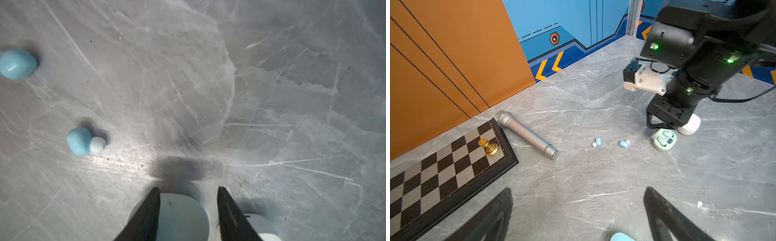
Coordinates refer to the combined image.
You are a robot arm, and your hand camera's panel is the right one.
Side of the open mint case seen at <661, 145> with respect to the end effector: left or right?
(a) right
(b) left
a
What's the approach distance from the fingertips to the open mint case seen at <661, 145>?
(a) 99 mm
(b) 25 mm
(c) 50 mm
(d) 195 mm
d
